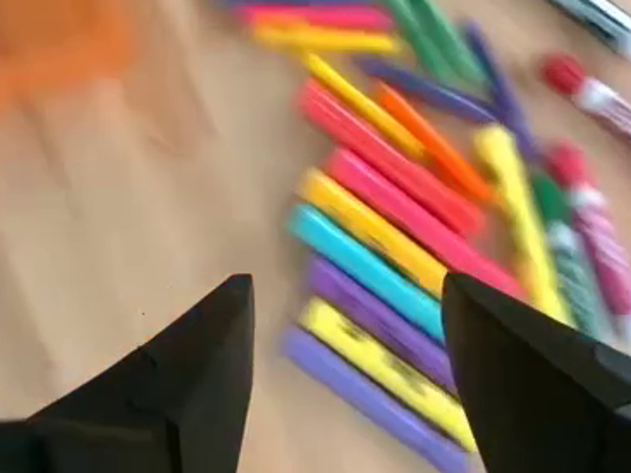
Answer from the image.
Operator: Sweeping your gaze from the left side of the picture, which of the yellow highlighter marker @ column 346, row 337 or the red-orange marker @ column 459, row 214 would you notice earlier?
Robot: the yellow highlighter marker
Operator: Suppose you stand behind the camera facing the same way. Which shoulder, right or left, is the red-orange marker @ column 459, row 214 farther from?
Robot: left
